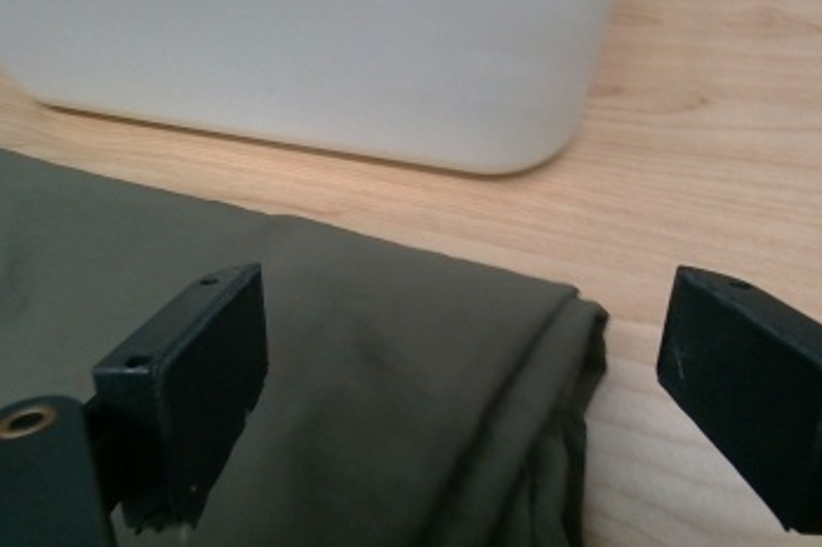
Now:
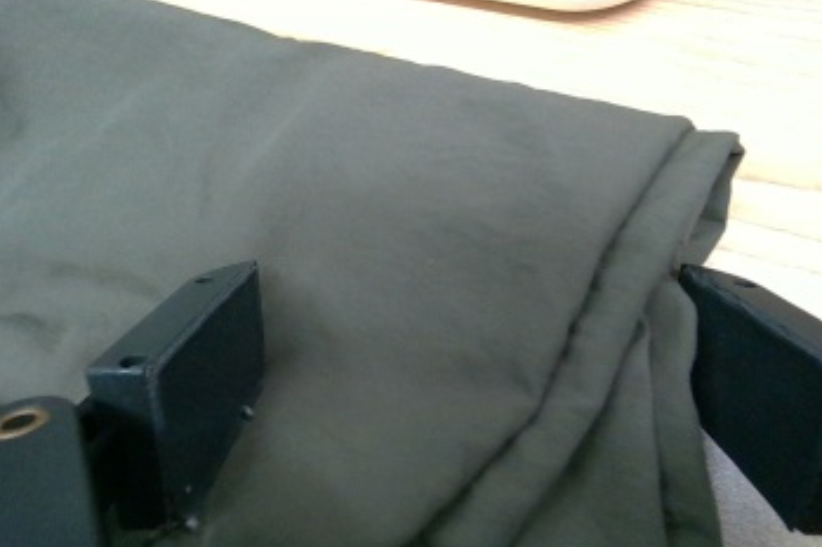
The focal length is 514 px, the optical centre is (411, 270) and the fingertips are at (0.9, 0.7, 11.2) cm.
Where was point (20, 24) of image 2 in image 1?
[31, 216]
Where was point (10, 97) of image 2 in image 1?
[18, 278]
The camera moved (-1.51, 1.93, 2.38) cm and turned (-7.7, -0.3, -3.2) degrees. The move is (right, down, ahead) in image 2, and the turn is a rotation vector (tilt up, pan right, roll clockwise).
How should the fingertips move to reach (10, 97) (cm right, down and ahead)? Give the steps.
Same point in image 1: (18, 278)
Lens distortion: small
Corrected for the turn = (18, 278) rotated by (7.7, 0.3, 3.2) degrees = (21, 187)
Shift in y = 187 − 97 = 90 px
Pixels from centre = 187 − 270 = -83 px
Depth = (focal length × move down − pixels from centre × move ahead) ÷ shift = (514 × 1.93 − (-83) × 2.38) ÷ 90 = (992.02 − (-197.54)) ÷ 90 = 1189.56 ÷ 90 = 13.2 cm
Right of the camera = (x − centre x) × depth ÷ focal length = (10 − 411) × 13.2 ÷ 514 = -10.3 cm
Down from the camera = (y − centre y) × depth ÷ focal length = (97 − 270) × 13.2 ÷ 514 = -4.4 cm
From the fingertips = (right, down, depth) − fingertips = (-10.3, -4.4, 13.2) − (0.9, 0.7, 11.2) = (-11.2, -5.1, 2.0) cm
Between the fingers? no
